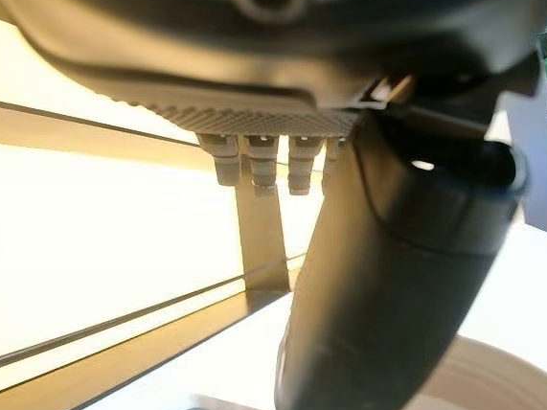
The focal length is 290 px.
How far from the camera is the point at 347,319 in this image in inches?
2.71

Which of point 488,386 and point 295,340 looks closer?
point 295,340

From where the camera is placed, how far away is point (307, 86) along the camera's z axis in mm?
61

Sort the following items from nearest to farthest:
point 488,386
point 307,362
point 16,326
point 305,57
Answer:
1. point 305,57
2. point 307,362
3. point 488,386
4. point 16,326

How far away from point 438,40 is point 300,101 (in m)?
0.028

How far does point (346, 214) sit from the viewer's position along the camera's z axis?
0.207 feet

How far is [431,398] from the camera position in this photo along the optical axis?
15.1 centimetres

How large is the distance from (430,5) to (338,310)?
64mm

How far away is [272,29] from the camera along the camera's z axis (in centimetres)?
5.1

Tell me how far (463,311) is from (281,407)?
0.072 m

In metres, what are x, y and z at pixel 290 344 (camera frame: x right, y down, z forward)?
(0.005, 0.044, 0.090)

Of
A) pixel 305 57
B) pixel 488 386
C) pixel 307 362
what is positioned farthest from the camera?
pixel 488 386

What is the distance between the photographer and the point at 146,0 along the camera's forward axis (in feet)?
0.161

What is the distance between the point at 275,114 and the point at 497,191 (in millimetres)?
51

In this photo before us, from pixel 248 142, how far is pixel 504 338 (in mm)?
155

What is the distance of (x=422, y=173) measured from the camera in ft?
0.159

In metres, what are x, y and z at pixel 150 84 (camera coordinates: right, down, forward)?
(-0.026, -0.026, 0.065)

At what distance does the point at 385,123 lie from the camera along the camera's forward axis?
5.6 cm

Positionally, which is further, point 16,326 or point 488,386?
point 16,326

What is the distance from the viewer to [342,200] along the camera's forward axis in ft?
0.212

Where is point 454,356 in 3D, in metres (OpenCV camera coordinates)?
(0.092, 0.077, 0.139)

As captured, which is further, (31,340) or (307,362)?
(31,340)
